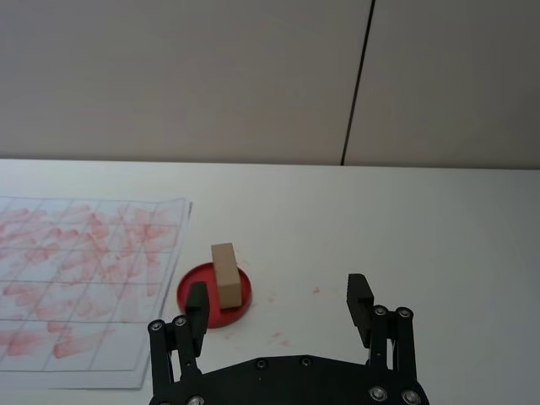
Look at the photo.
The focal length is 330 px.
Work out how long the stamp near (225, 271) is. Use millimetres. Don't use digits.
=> fifty-one millimetres
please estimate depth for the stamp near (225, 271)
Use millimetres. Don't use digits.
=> two hundred fifty-four millimetres
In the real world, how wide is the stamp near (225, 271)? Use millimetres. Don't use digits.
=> eighteen millimetres
